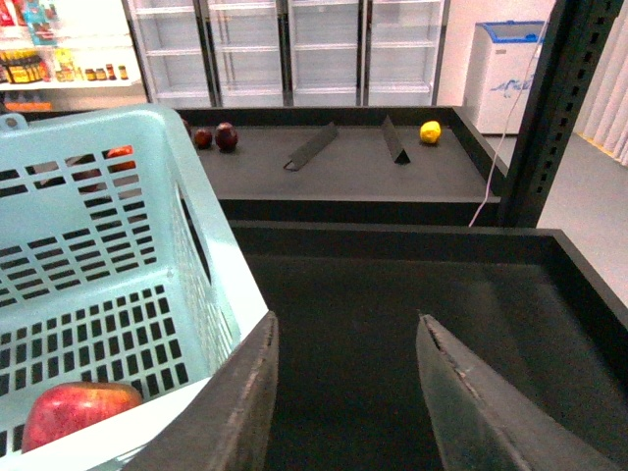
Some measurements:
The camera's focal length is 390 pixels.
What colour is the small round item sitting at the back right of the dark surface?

Bright yellow

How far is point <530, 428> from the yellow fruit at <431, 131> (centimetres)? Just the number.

135.0

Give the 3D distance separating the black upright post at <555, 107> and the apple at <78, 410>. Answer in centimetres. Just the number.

76.9

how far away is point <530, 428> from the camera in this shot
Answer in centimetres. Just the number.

6.2

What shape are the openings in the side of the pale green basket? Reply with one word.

Rectangular

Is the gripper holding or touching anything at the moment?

No, its two fingers are open with nothing between them.

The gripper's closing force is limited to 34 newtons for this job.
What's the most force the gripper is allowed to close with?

The gripper may close with at most 34 newtons of force.

